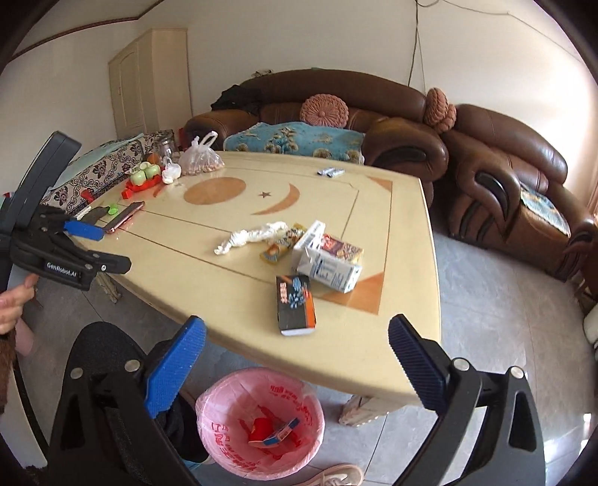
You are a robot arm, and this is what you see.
Along the viewing direction, how far away is the black box in inches? 12.6 in
i wonder if the black box is wider than 1.6 in Yes
